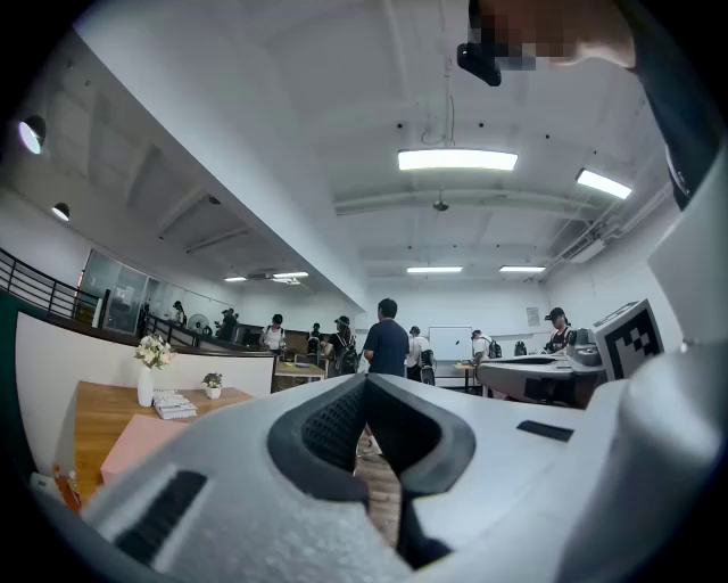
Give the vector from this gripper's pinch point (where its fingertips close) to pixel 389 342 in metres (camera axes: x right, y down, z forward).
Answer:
(0.246, 0.447, 1.455)

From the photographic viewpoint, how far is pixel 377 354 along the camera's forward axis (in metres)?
1.560

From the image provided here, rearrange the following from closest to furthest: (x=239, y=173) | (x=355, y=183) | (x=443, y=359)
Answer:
(x=239, y=173)
(x=355, y=183)
(x=443, y=359)

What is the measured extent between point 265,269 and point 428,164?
214.36 inches

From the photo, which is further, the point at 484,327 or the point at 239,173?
the point at 484,327

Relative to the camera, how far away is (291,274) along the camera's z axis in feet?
14.784

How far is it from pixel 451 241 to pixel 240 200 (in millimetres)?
3866

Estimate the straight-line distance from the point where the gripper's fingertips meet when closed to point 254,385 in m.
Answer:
1.581

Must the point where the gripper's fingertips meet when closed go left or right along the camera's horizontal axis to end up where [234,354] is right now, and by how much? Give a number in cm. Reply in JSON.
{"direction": "left", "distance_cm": 94.7}

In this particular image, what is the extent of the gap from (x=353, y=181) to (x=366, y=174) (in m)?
0.259

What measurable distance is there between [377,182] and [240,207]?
209.2 cm

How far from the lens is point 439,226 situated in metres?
3.162

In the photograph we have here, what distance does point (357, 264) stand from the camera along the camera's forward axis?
13.913 feet

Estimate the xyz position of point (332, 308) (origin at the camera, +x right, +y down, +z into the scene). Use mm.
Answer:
(-952, 606, 5405)

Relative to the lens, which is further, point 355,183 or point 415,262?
point 415,262

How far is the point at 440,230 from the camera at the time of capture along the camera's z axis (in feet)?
10.759

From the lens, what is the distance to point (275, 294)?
19.314 feet

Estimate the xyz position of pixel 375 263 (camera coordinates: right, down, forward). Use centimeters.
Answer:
(34.7, -66.1, 441.1)

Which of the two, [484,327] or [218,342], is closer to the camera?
[218,342]

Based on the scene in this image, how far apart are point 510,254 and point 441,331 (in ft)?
8.905

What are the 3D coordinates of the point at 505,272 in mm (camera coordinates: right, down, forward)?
(4167, -476, 4149)

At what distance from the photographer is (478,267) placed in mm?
4274

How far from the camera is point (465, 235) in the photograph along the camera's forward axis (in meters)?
3.276

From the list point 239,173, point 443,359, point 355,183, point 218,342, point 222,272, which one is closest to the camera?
point 239,173

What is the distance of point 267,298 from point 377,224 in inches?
190.37

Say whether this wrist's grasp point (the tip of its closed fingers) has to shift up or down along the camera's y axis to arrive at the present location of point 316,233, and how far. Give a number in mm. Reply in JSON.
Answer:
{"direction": "up", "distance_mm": 852}

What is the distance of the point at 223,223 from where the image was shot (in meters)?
3.305
